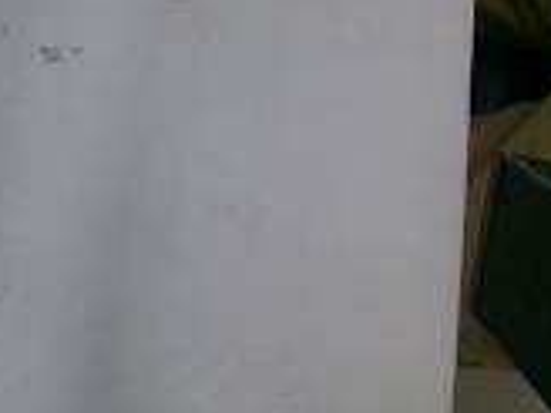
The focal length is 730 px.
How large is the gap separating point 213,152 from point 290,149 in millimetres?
30

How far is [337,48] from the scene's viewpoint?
0.951 feet

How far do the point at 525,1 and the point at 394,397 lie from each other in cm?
29.4

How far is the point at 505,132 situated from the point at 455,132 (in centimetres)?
17.9

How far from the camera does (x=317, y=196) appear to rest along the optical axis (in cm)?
28.7

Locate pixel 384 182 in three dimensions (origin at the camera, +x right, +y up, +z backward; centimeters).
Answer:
(4.0, 0.9, -29.2)

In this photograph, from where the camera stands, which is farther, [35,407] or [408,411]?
[408,411]

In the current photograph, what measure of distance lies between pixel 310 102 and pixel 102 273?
10.3cm

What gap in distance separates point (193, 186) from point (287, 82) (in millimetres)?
54

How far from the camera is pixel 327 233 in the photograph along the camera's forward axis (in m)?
0.287

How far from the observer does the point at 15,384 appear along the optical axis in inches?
10.37

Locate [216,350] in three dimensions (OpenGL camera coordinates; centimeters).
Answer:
(-2.3, -5.4, -27.8)

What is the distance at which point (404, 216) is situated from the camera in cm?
29.3

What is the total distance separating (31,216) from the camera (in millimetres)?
266

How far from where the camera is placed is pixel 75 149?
0.270 meters

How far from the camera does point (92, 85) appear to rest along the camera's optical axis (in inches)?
10.70

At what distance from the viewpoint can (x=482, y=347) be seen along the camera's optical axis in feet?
1.460

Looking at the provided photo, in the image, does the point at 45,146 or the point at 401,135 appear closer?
the point at 45,146

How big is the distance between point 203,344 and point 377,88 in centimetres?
11.8

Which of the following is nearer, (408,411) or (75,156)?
(75,156)

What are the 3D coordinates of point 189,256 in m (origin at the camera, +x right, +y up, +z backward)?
(-0.033, -0.019, -0.277)
